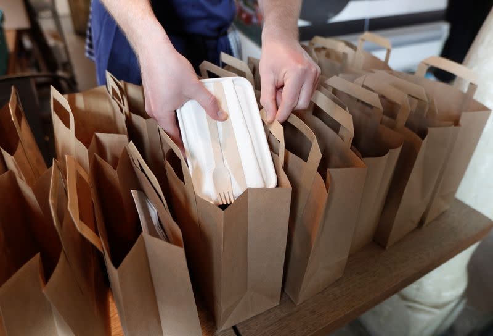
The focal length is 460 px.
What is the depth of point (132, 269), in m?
0.561
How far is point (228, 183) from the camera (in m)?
0.692
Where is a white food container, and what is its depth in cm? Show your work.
Location: (242, 134)
Edge pixels: (220, 78), (235, 199)
Size in pixels = √((235 − 220)² + (199 − 78)²) = 122 px
Actual size ≈ 19.0 cm
Distance from the camera = focal length × actual size ÷ size in pixels = 460 × 19.0 ÷ 122 = 71.6 cm
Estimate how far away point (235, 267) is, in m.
0.646
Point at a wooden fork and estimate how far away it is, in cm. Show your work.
Location: (219, 167)
Edge pixels: (208, 115), (227, 204)
Size in pixels = √((227 − 208)² + (204 − 115)²) = 91 px
Actual size ≈ 13.5 cm
Distance from the camera = focal length × actual size ÷ size in pixels = 460 × 13.5 ÷ 91 = 68.2 cm
